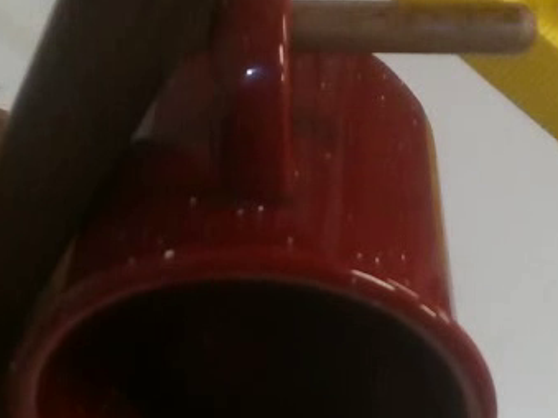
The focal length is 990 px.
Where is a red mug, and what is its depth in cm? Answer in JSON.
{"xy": [260, 250], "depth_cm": 17.4}
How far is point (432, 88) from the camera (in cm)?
46.5
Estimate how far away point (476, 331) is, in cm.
38.4
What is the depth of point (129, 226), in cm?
18.9
